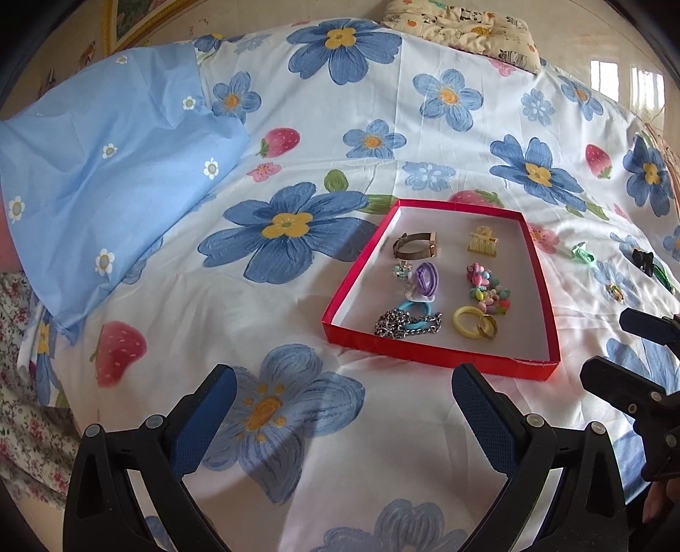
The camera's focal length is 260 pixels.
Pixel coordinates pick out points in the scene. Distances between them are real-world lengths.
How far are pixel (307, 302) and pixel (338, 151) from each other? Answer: roughly 17.2 inches
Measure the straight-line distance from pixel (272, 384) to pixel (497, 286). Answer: Roughly 9.8 inches.
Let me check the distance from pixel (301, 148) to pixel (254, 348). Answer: Looks like 21.1 inches.
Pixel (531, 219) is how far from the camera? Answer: The depth is 14.2 inches.
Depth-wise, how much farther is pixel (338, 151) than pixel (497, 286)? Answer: 11.7 inches behind.
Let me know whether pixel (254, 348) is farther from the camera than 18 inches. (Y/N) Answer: N
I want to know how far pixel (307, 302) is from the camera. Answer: Depth: 10.9 inches.
